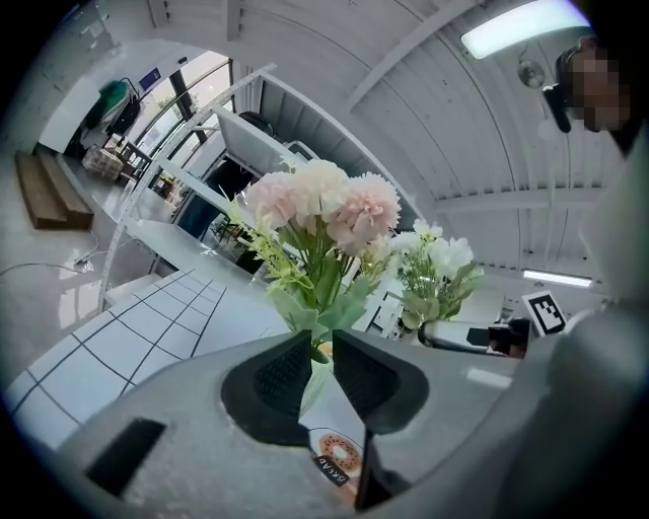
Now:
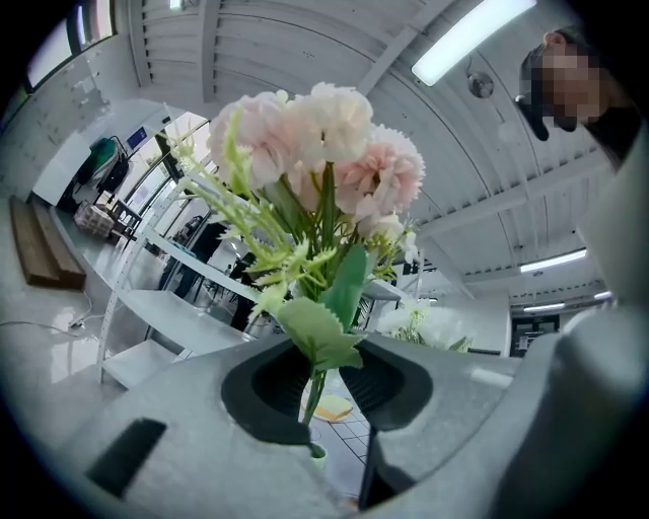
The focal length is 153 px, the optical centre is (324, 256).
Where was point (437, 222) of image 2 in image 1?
[455, 201]
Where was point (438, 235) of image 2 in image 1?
[453, 214]
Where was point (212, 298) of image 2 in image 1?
[218, 242]
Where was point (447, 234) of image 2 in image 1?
[462, 216]
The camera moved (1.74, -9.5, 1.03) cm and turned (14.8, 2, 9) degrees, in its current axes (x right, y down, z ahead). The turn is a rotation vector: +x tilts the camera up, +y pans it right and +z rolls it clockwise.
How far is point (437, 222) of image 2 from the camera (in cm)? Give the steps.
In image 1: (455, 201)
Lens distortion: too large to triangulate
Depth by eye ≈ 206.6 cm
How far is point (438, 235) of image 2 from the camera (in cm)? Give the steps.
In image 1: (453, 214)
Lens distortion: too large to triangulate
Depth by eye ≈ 233.5 cm
